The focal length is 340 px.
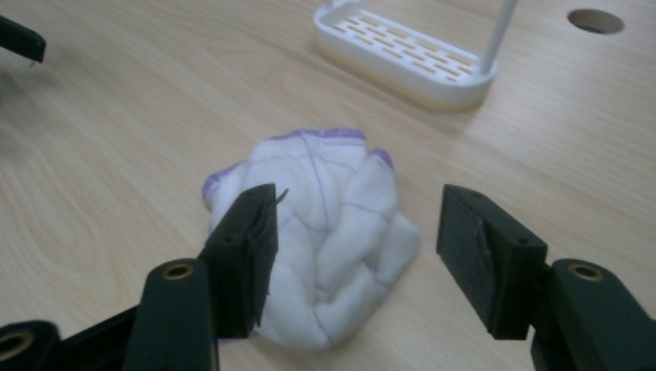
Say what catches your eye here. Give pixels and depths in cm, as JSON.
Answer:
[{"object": "crumpled white purple-edged cloth", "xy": [324, 224], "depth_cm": 16.1}]

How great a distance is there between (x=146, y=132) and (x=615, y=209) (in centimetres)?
32.2

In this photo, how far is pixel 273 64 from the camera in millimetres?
302

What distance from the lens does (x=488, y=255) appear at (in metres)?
0.07

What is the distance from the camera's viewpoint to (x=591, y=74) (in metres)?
0.28

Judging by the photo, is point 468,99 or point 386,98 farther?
point 386,98

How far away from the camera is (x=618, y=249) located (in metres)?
0.19

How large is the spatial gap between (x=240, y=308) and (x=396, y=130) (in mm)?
201

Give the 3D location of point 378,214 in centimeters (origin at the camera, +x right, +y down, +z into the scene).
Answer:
(2.6, 1.5, 17.1)

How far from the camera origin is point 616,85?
0.27 m

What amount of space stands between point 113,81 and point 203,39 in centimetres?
9.2

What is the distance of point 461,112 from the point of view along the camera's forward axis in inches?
10.03

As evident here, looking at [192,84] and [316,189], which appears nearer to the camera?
[316,189]

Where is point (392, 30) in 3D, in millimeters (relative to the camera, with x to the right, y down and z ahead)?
(59, -142, 306)

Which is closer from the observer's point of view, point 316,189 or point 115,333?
point 115,333

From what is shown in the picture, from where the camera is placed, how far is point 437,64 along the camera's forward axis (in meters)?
0.27

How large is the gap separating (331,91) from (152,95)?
152 millimetres

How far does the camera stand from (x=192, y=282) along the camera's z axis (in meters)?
0.06
